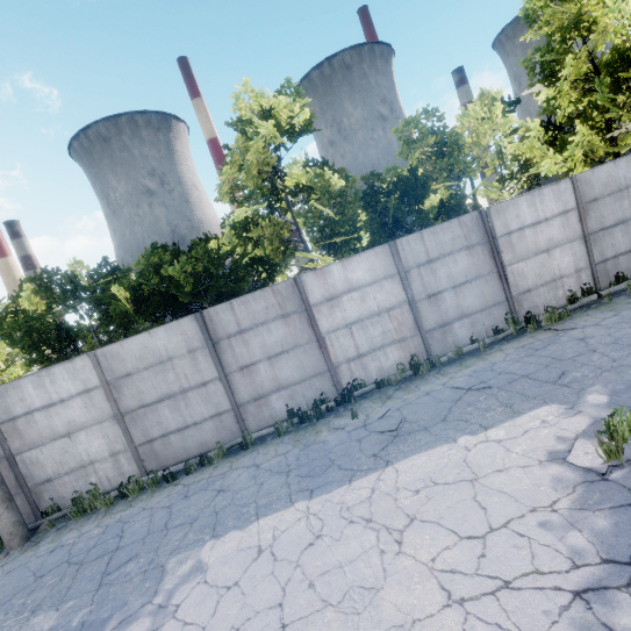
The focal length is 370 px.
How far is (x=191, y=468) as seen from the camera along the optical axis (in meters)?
9.38

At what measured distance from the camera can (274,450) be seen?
353 inches

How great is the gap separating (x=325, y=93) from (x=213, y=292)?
81.4 m

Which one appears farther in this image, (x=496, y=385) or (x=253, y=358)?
(x=253, y=358)

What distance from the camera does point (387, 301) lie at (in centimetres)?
1085

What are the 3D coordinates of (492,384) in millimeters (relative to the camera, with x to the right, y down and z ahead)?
(3923, 1521, 8276)

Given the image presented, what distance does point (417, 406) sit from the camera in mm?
8524

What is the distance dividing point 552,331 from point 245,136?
35.8 ft

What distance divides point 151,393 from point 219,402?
5.90 feet

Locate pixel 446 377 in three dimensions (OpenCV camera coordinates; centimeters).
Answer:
(337, 158, 956)

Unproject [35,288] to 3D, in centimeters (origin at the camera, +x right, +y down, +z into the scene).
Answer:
(-988, -95, 1310)

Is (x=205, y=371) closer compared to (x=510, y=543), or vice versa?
(x=510, y=543)

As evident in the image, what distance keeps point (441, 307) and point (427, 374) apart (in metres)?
2.14

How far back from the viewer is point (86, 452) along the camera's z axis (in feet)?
32.5

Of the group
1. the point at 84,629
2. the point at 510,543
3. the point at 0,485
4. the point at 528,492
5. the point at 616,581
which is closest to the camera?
the point at 616,581

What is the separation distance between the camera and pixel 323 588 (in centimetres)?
457

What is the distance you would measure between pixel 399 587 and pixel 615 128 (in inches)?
660

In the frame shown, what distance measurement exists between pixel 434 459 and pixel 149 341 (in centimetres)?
761

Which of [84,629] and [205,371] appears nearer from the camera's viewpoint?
[84,629]

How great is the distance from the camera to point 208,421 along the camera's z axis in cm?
1029

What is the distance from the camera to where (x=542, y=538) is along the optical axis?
13.7 ft

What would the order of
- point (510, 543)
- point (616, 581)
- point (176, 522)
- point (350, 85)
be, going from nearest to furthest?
point (616, 581)
point (510, 543)
point (176, 522)
point (350, 85)

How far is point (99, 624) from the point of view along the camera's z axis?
17.5 ft
